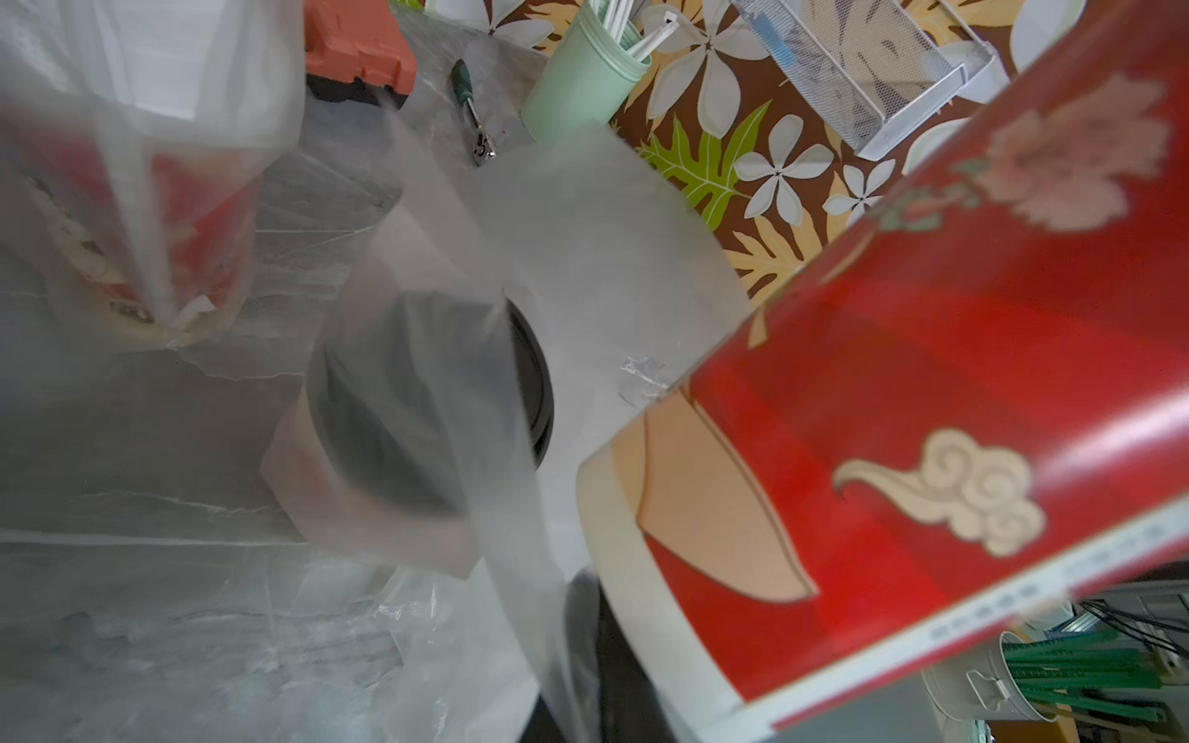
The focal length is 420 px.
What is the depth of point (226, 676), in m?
0.20
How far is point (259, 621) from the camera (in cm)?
21.9
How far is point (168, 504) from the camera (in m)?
0.22
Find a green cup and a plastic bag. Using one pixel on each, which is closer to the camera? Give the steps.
Green cup: pixel (584, 86), depth ≈ 51.7 cm
Plastic bag: pixel (150, 96), depth ≈ 11.8 cm
Depths: 11.8 < 51.7
Answer: plastic bag
